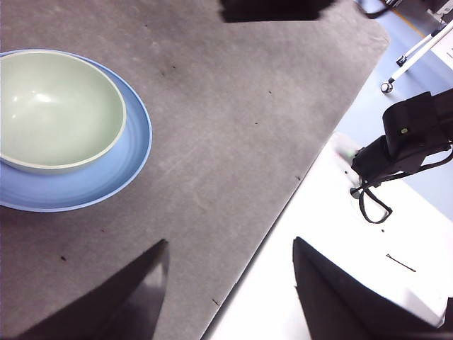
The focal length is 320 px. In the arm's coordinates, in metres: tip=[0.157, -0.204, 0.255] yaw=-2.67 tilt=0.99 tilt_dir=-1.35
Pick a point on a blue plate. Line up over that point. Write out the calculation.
Blue plate: at (27, 191)
Where the gripper would land: (146, 330)
Error right in the picture ≈ -0.126 m
Error up in the picture ≈ 0.100 m
Picture right, in the arm's axes = (cos(yaw), sin(yaw)) = (cos(-2.67), sin(-2.67)) = (-0.891, -0.454)
Picture up, in the arm's axes = (-sin(yaw), cos(yaw)) = (0.454, -0.891)
Move = error right × picture right + error up × picture up = -0.126 × (-0.891, -0.454) + 0.100 × (0.454, -0.891) = (0.158, -0.032) m
Goal = tip + move = (0.157, -0.204) + (0.158, -0.032) = (0.315, -0.236) m
Distance to move = √(0.158² + (-0.032)²) = 0.161 m
Lined up already (within 0.02 m)? 0.161 ≥ 0.02, so no
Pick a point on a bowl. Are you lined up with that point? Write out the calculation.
Bowl: at (64, 109)
Where the gripper would land: (146, 330)
Error right in the picture ≈ -0.121 m
Error up in the picture ≈ 0.199 m
Picture right, in the arm's axes = (cos(yaw), sin(yaw)) = (cos(-2.67), sin(-2.67)) = (-0.891, -0.454)
Picture up, in the arm's axes = (-sin(yaw), cos(yaw)) = (0.454, -0.891)
Move = error right × picture right + error up × picture up = -0.121 × (-0.891, -0.454) + 0.199 × (0.454, -0.891) = (0.198, -0.122) m
Goal = tip + move = (0.157, -0.204) + (0.198, -0.122) = (0.355, -0.326) m
Distance to move = √(0.198² + (-0.122)²) = 0.233 m
Lined up (within 0.02 m)? 0.233 ≥ 0.02, so no
